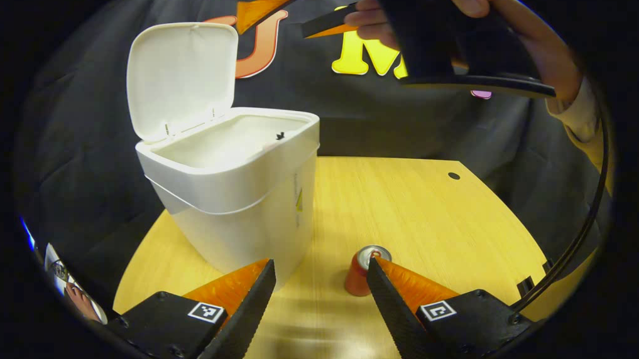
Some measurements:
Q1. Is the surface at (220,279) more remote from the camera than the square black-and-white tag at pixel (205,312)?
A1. Yes

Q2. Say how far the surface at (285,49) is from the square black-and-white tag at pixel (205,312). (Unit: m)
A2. 0.65 m

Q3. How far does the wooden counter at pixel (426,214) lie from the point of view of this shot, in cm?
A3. 46 cm

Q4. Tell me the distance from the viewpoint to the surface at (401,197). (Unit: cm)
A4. 53 cm

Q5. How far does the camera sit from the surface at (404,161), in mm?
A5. 716 mm

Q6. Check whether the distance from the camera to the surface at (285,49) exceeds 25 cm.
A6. Yes

